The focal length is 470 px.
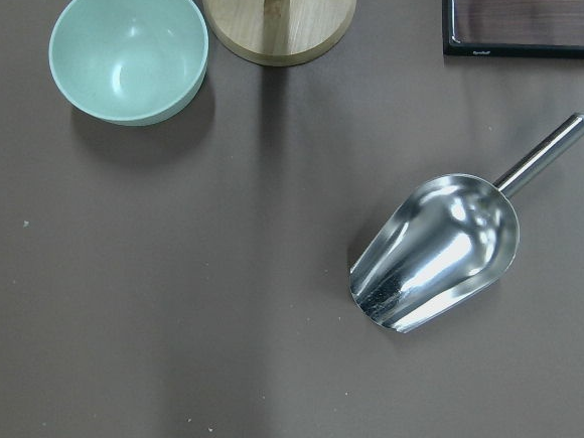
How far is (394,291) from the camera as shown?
394 millimetres

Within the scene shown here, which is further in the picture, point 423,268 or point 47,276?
point 47,276

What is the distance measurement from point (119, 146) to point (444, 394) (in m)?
0.367

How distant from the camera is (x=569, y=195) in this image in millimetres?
425

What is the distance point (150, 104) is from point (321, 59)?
16.9cm

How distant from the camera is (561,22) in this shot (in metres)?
0.450

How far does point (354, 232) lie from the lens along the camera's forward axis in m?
0.422

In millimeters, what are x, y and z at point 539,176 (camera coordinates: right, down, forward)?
(229, -39, 429)

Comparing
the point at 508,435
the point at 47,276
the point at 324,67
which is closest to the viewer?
the point at 508,435

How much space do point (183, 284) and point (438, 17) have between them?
1.170 feet

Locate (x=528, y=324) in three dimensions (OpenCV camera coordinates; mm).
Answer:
(207, 93, 405)

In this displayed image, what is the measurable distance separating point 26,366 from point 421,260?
0.351 meters

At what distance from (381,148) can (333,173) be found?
51 millimetres

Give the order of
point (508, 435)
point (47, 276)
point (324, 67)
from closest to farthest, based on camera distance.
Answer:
1. point (508, 435)
2. point (47, 276)
3. point (324, 67)

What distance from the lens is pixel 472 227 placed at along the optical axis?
1.289 ft

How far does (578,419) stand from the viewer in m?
0.390

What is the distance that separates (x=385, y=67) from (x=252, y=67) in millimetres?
129

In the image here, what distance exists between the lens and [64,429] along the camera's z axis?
0.395m

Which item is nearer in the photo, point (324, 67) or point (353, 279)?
point (353, 279)

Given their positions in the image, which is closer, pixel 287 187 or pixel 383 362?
pixel 383 362

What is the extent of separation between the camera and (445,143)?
0.436 metres

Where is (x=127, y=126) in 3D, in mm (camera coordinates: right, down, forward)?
(-157, -88, 445)

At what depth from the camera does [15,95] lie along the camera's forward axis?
0.451m
